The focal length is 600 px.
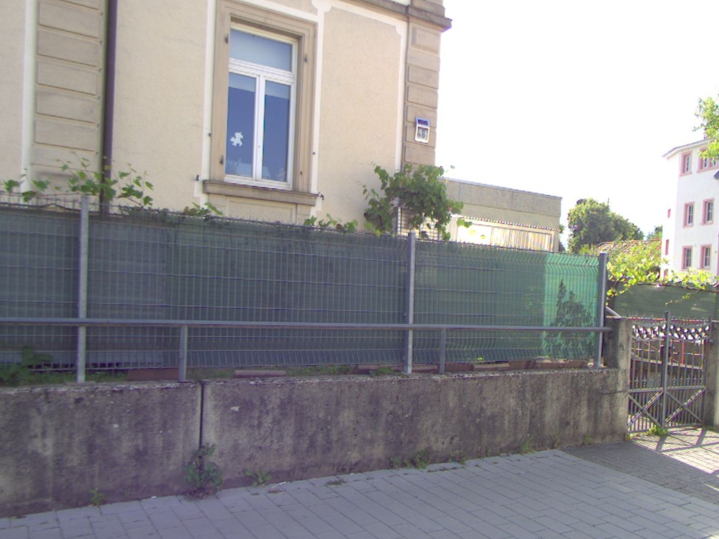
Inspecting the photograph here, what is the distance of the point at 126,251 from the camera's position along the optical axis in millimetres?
3871

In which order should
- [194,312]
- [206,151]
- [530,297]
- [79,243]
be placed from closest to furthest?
[79,243]
[194,312]
[530,297]
[206,151]

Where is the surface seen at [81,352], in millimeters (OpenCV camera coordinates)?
(-1766, 509, 3727)

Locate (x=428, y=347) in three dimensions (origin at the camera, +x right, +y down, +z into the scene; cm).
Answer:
(58, 64, 512)

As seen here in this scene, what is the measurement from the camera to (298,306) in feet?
14.9

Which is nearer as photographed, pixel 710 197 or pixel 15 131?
pixel 15 131

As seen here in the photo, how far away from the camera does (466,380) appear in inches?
202

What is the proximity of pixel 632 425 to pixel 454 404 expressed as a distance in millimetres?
2571

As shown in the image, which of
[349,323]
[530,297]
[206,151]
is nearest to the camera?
[349,323]

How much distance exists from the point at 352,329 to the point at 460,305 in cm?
118

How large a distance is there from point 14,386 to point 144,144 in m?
4.28

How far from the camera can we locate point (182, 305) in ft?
13.2

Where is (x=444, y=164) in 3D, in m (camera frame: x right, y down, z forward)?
(1.22, -1.45, 8.82)

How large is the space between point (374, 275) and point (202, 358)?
153 cm

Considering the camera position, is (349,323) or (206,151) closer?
(349,323)

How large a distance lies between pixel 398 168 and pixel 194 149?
2.68 meters

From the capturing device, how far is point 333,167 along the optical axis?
838 centimetres

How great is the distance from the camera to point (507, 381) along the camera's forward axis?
535cm

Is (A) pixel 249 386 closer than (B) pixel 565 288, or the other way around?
(A) pixel 249 386

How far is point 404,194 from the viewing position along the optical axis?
815 cm

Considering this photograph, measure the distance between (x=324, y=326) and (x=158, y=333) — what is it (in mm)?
1253

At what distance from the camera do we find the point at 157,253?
3.94 metres

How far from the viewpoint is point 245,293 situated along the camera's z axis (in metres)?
4.32
